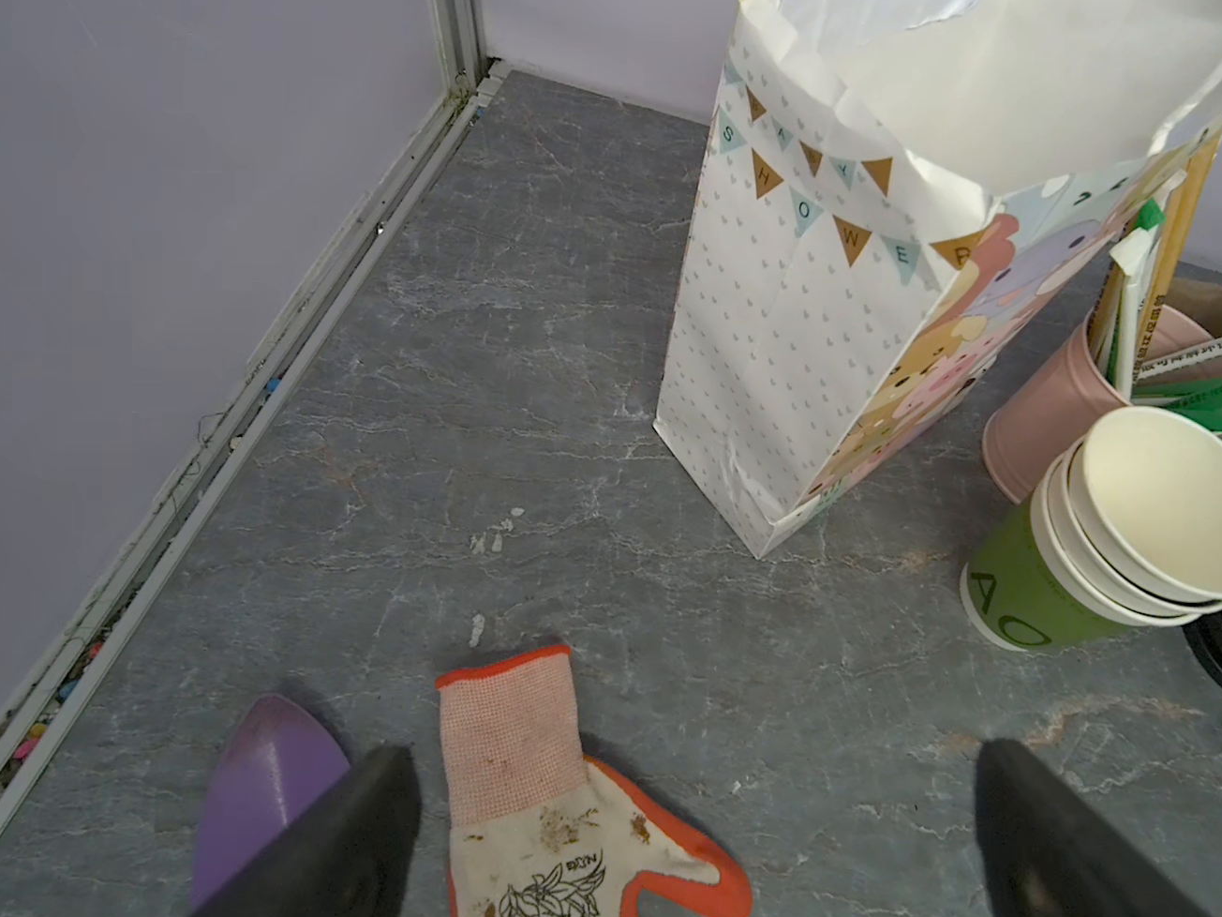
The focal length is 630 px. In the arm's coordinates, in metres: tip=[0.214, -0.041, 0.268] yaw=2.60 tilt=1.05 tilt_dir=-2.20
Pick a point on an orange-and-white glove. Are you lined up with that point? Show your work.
Orange-and-white glove: pixel (562, 841)
Where the gripper would land if it went straight down: (599, 834)
Error right in the picture ≈ -0.017 m
Error up in the picture ≈ -0.003 m
Picture right, in the arm's axes = (cos(yaw), sin(yaw)) = (cos(2.60), sin(2.60)) = (-0.857, 0.516)
Picture up, in the arm's axes = (-sin(yaw), cos(yaw)) = (-0.516, -0.857)
Move = error right · picture right + error up · picture up = -0.017 · (-0.857, 0.516) + (-0.003) · (-0.516, -0.857) = (0.016, -0.006) m
New position = tip + move = (0.214, -0.041) + (0.016, -0.006) = (0.230, -0.047) m
Length of the move = √(0.016² + (-0.006)²) = 0.017 m
Lined up (within 0.02 m)? 0.017 < 0.02, so yes
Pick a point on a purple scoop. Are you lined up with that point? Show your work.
Purple scoop: pixel (281, 763)
Where the gripper would land if it went straight down: (599, 834)
Error right in the picture ≈ -0.152 m
Error up in the picture ≈ 0.026 m
Picture right, in the arm's axes = (cos(yaw), sin(yaw)) = (cos(2.60), sin(2.60)) = (-0.857, 0.516)
Picture up, in the arm's axes = (-sin(yaw), cos(yaw)) = (-0.516, -0.857)
Move = error right · picture right + error up · picture up = -0.152 · (-0.857, 0.516) + 0.026 · (-0.516, -0.857) = (0.117, -0.101) m
New position = tip + move = (0.214, -0.041) + (0.117, -0.101) = (0.331, -0.142) m
Length of the move = √(0.117² + (-0.101)²) = 0.155 m
Lined up (within 0.02 m)? 0.155 ≥ 0.02, so no
